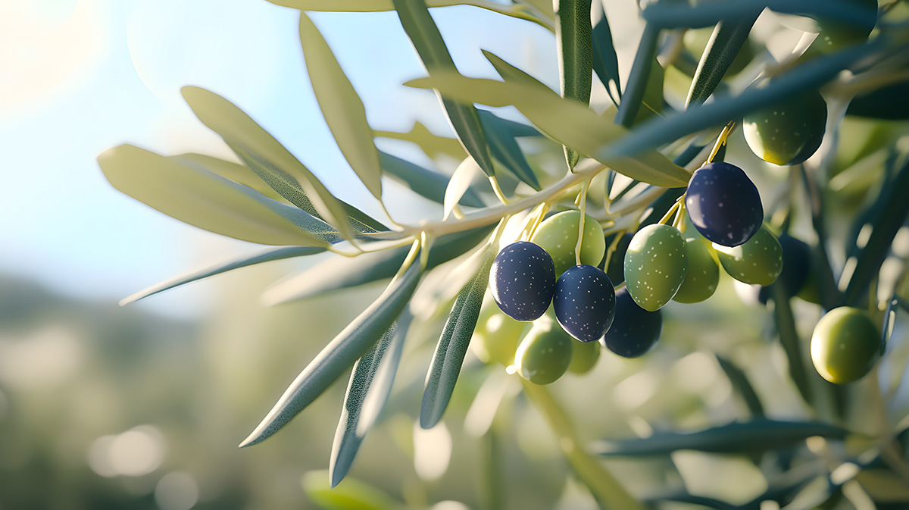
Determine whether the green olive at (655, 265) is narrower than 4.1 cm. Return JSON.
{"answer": true}

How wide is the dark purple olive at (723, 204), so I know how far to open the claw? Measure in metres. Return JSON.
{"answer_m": 0.018}

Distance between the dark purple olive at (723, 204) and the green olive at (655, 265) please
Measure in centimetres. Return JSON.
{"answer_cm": 2.3}

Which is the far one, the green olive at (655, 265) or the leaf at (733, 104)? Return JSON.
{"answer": "green olive"}

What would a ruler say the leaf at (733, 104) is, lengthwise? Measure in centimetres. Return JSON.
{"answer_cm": 5.4}

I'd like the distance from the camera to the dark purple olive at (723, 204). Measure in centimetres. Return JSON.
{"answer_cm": 15.5}

